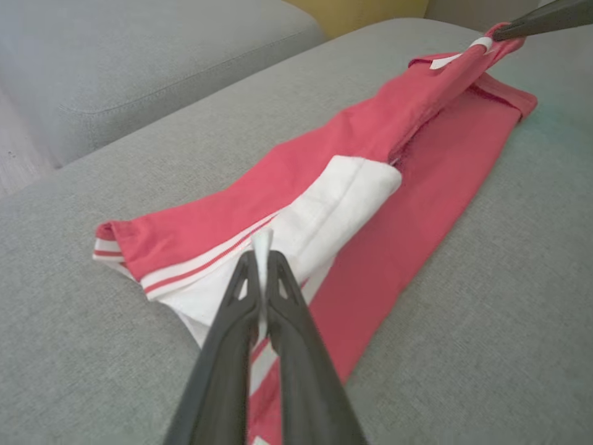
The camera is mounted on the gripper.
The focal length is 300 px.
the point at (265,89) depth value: 0.37 meters
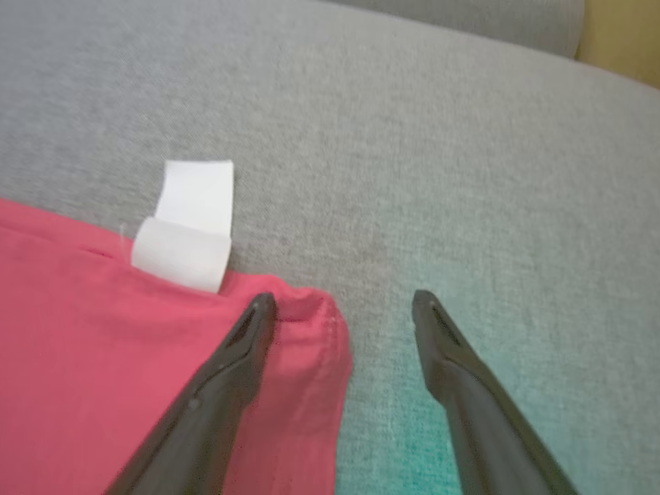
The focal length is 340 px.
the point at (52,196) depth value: 0.12 meters
